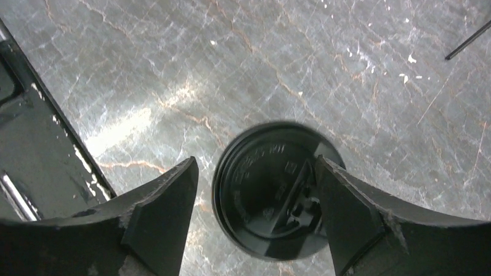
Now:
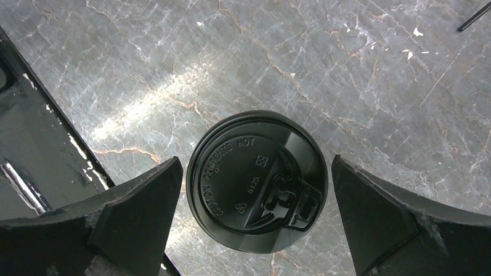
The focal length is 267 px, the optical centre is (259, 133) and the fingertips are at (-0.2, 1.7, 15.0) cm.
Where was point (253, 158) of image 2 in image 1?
[283, 165]
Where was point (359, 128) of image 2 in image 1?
[362, 145]
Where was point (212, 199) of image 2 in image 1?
[241, 203]
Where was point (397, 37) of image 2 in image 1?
[394, 63]
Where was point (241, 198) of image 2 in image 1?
[268, 204]
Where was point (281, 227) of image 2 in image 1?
[307, 234]
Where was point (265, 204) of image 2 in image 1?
[292, 211]
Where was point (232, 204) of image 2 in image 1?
[260, 209]
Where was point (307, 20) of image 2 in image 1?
[314, 43]
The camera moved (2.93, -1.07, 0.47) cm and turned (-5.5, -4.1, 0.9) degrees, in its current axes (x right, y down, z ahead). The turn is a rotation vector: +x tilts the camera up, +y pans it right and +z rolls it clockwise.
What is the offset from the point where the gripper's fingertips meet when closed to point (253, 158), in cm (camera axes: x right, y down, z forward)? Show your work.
In image 1: (283, 165)
Lens distortion: small
Without the rotation = (283, 165) rotated by (5.5, 4.1, -0.9) degrees = (303, 139)
Disparity in x = 303 - 253 = 50 px
Pixels from centre = 303 - 259 = 44 px
Depth = (focal length × move right - pixels from centre × move ahead) / disparity = (267 × 2.93 - 44 × 0.47) / 50 = (782.31 - 20.68) / 50 = 761.63 / 50 = 15.2 cm
Right of the camera = (x - centre x) × depth / focal length = (253 - 259) × 15.2 / 267 = -0.3 cm
Down from the camera = (y - centre y) × depth / focal length = (158 - 133) × 15.2 / 267 = 1.4 cm
From the fingertips = (right, down, depth) - fingertips = (-0.3, 1.4, 15.2) - (-0.2, 1.7, 15.0) = (-0.1, -0.3, 0.2) cm
Would closing now pinch that exact spot? yes
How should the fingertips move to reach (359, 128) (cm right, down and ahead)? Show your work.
In image 1: (362, 145)
Lens distortion: small
Without the rotation = (362, 145) rotated by (5.5, 4.1, -0.9) degrees = (385, 117)
Disparity in x = 385 - 359 = 26 px
Pixels from centre = 385 - 259 = 126 px
Depth = (focal length × move right - pixels from centre × move ahead) / disparity = (267 × 2.93 - 126 × 0.47) / 26 = (782.31 - 59.22) / 26 = 723.09 / 26 = 27.8 cm
Right of the camera = (x - centre x) × depth / focal length = (359 - 259) × 27.8 / 267 = 10.4 cm
Down from the camera = (y - centre y) × depth / focal length = (128 - 133) × 27.8 / 267 = -0.5 cm
From the fingertips = (right, down, depth) - fingertips = (10.4, -0.5, 27.8) - (-0.2, 1.7, 15.0) = (10.6, -2.2, 12.8) cm
Would closing now pinch that exact spot? no
